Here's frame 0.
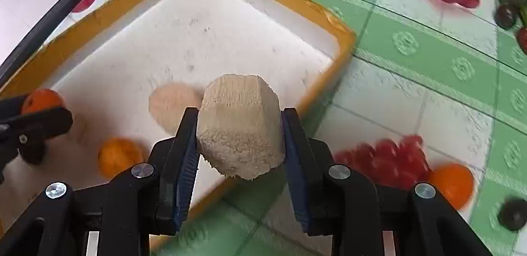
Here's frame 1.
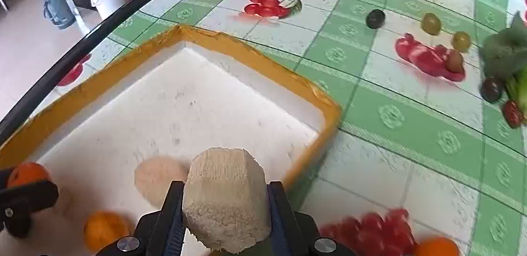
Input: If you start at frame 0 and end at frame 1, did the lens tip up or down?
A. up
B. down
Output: A. up
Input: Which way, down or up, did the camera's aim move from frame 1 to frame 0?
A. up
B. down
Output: B. down
